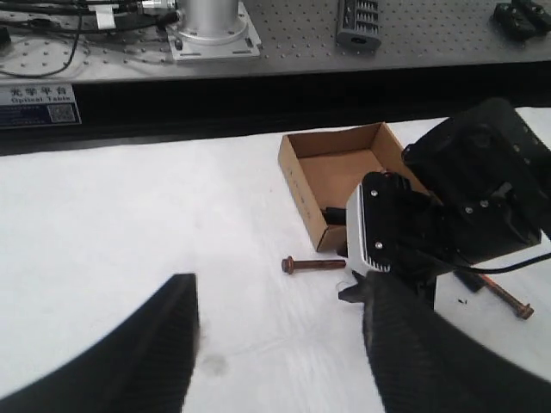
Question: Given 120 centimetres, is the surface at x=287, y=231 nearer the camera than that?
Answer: Yes

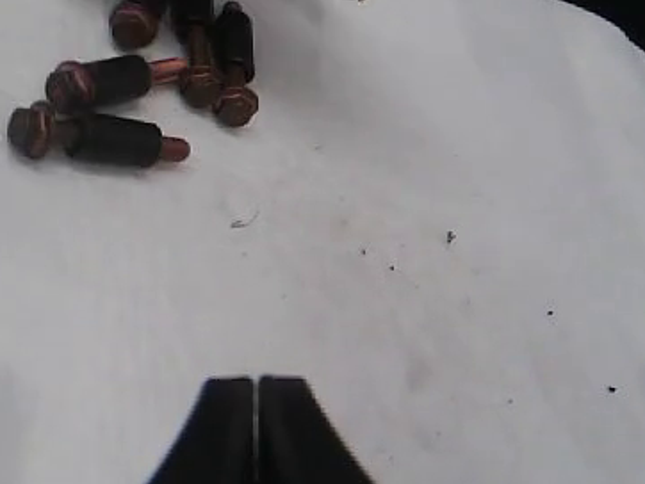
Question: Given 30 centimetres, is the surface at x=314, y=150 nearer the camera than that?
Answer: No

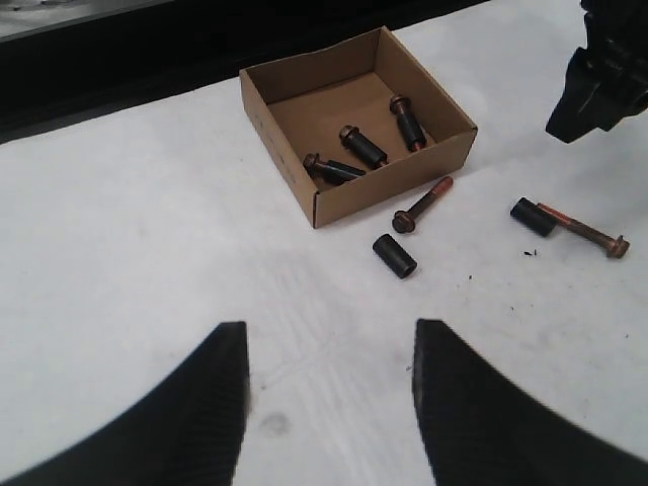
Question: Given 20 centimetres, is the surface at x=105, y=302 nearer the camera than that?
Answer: No

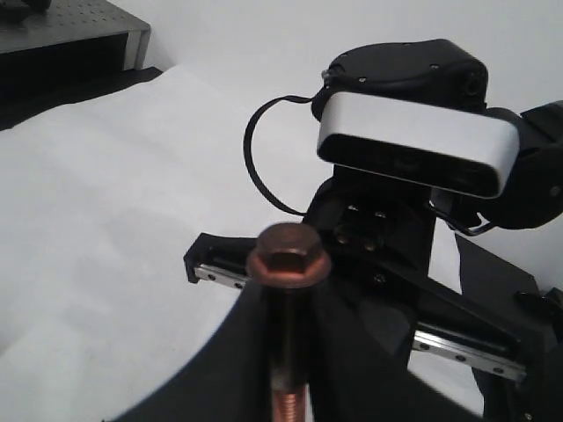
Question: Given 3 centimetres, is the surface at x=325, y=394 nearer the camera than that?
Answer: No

